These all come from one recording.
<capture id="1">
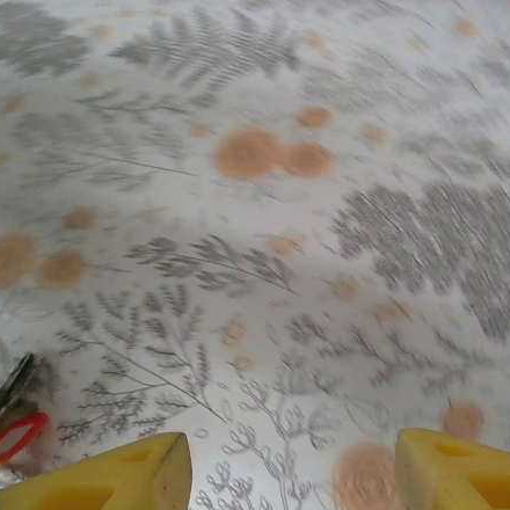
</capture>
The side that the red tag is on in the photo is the left.
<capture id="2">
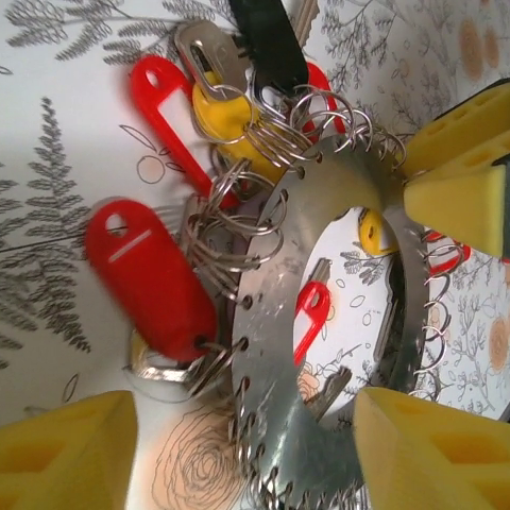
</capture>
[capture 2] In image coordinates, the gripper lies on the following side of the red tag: right.
